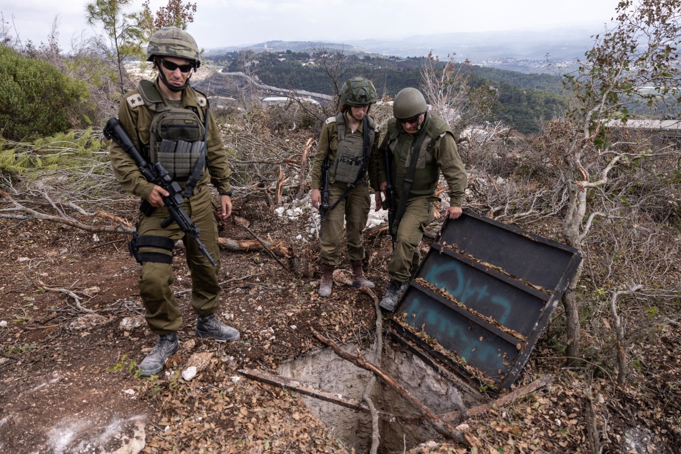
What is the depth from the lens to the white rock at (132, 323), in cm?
294.7
